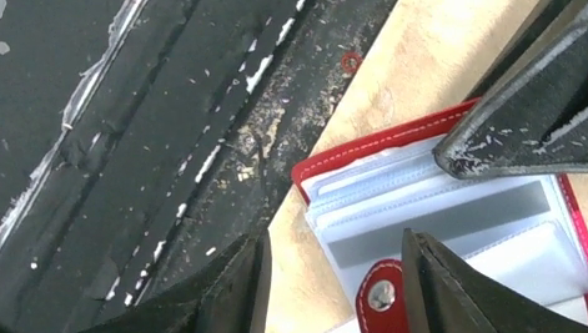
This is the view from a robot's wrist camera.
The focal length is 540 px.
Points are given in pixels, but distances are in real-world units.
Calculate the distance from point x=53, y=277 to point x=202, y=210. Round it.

0.07 m

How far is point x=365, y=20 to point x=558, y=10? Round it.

0.08 m

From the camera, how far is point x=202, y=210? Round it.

0.25 m

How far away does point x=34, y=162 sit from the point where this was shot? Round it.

0.25 m

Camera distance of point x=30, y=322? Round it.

0.26 m

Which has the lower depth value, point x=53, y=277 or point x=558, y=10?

point x=558, y=10

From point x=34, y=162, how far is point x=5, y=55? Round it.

0.05 m

